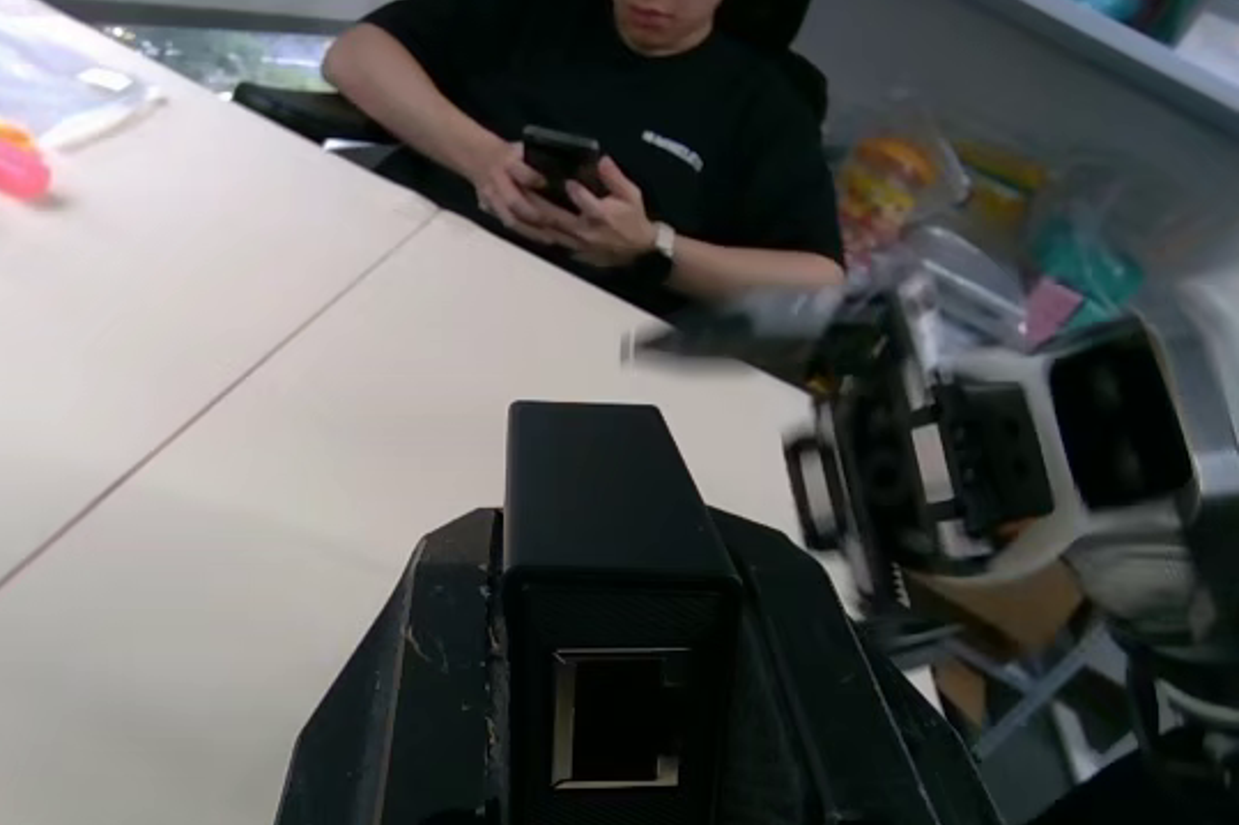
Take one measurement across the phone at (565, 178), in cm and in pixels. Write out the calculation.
Real size ≈ 7.1 cm
Edges: (560, 132), (569, 210)
Apparent size = sqrt((569 - 560)^2 + (210 - 132)^2) = 79 px
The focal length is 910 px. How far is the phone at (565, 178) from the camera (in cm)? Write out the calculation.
Distance from the camera = focal length * real size / apparent size = 910 * 7.1 / 79 = 81.8 cm
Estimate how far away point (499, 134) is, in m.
1.022
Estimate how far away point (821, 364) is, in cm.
22.0
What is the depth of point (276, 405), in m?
0.406
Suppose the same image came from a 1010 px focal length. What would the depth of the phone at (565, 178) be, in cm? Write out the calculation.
Distance from the camera = focal length * real size / apparent size = 1010 * 7.1 / 79 = 90.8 cm
